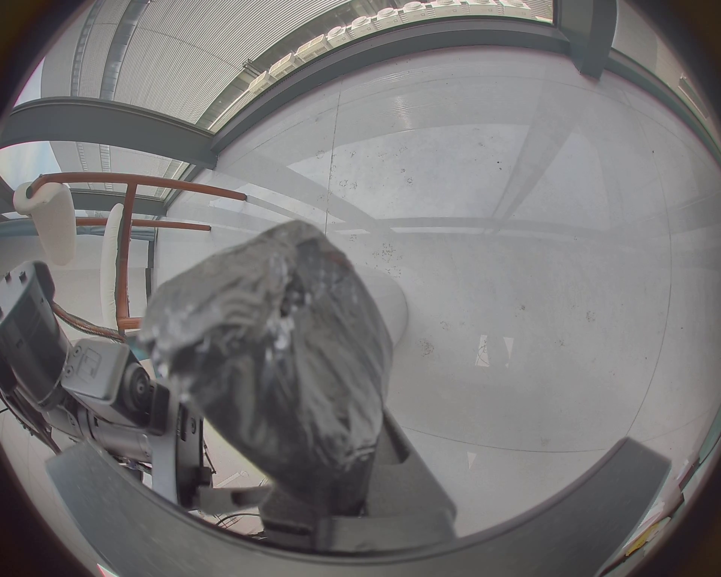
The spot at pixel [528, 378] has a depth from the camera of 25.9cm.
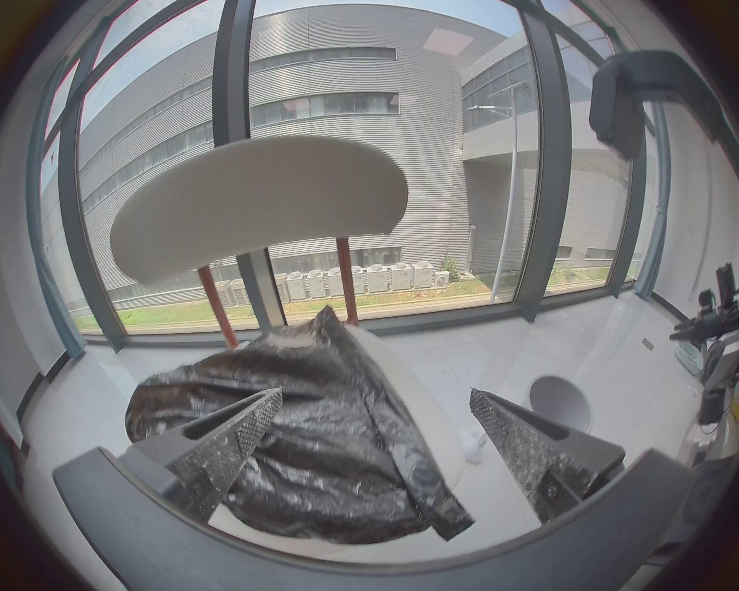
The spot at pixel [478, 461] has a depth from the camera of 46.7cm.
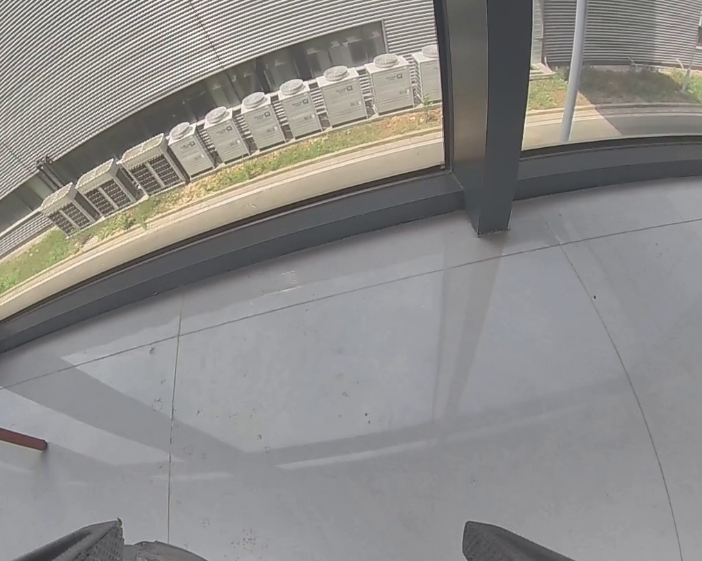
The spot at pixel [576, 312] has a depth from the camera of 57.9cm.
